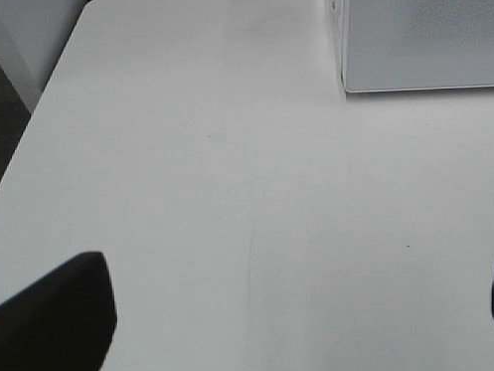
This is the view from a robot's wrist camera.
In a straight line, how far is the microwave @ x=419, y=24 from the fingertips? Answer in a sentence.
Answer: The separation between the fingertips and the microwave @ x=419, y=24 measures 0.418 m.
